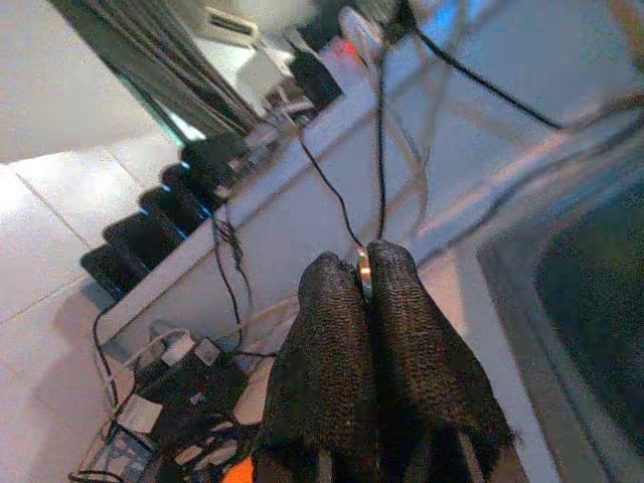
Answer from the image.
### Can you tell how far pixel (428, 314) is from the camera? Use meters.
I'd estimate 0.070 meters.

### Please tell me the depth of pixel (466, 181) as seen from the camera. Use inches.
Roughly 19.2 inches.

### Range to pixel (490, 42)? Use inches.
Estimated at 16.5 inches.

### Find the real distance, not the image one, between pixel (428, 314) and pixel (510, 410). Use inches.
They're about 9.1 inches apart.

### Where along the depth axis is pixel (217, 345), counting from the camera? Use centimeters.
The camera is 61.5 centimeters from pixel (217, 345).

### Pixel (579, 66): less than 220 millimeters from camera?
No

